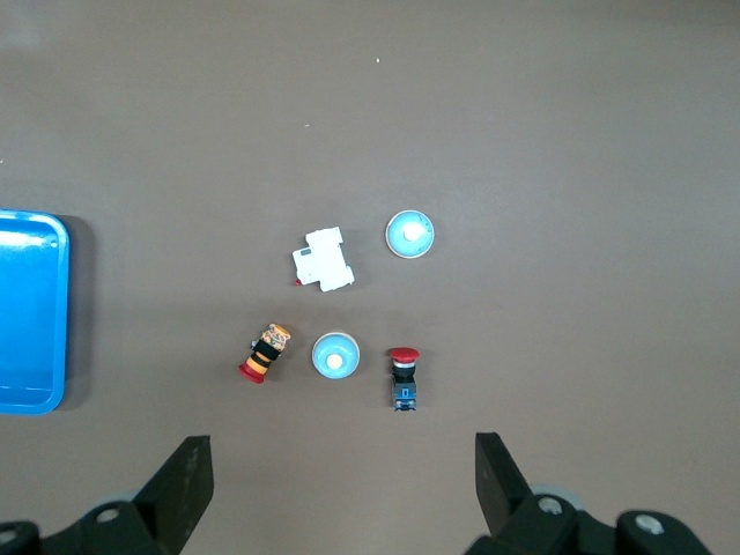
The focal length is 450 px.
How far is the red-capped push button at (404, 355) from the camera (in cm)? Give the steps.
Actual span ≈ 3.8 cm
Opposite edges: (390, 355), (419, 355)
Span in pixels = 419 − 390 = 29 px
Distance from the camera = focal length × actual span / span in pixels = 450 × 3.8 / 29 = 59.0 cm
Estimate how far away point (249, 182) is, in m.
0.597
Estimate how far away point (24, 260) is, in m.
0.592
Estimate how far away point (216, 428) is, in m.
0.617
